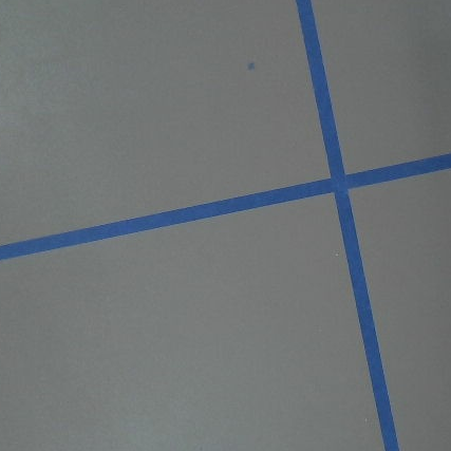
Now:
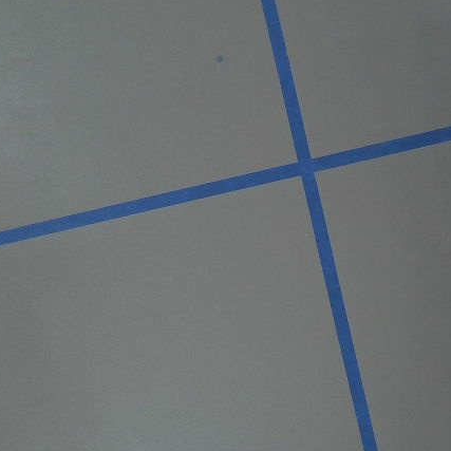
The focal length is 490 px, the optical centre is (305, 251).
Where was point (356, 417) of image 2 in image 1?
[383, 445]
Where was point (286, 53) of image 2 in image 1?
[322, 61]
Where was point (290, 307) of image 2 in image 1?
[319, 330]
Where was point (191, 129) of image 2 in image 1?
[219, 140]
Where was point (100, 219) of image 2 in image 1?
[121, 232]
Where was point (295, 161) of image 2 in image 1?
[328, 176]
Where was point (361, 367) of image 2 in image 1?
[391, 393]
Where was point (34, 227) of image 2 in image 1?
[51, 239]
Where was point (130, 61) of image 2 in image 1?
[155, 66]
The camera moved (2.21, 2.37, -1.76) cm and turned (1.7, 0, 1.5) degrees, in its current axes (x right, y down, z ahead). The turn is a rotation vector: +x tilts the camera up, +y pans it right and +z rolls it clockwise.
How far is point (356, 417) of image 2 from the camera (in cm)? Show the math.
Match in image 1: (383, 445)
Lens distortion: small
With the camera's turn undone = (383, 445) rotated by (-1.7, 0, -1.5) degrees = (389, 460)
Parallax in y = 460 - 417 = 43 px
Pixels from centre = 460 - 251 = 209 px
Depth = (focal length · move down - pixels from centre · move ahead) / parallax = (490 · 2.37 - 209 · (-1.76)) / 43 = (1161.3 - (-367.84)) / 43 = 1529.14 / 43 = 35.6 cm
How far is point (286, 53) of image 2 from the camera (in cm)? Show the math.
Match in image 1: (322, 61)
Lens distortion: small
With the camera's turn undone = (322, 61) rotated by (-1.7, 0, -1.5) degrees = (317, 77)
Parallax in x = 317 - 286 = 31 px
Pixels from centre = 317 - 305 = 12 px
Depth = (focal length · move right - pixels from centre · move ahead) / parallax = (490 · 2.21 - 12 · (-1.76)) / 31 = (1082.9 - (-21.12)) / 31 = 1104.02 / 31 = 35.6 cm
